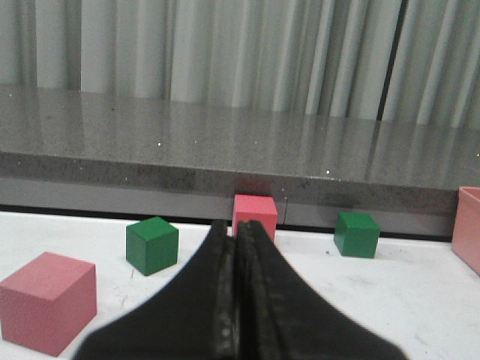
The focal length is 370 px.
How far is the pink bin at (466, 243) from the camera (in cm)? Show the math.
Real size ≈ 11.4 cm
Edge pixels: (466, 187), (466, 262)
Size in pixels = 262 - 187 = 75 px
Distance = focal length * real size / size in pixels = 370 * 11.4 / 75 = 56.2 cm
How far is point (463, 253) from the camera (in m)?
0.554
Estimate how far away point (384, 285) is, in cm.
47.9
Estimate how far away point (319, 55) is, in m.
1.129
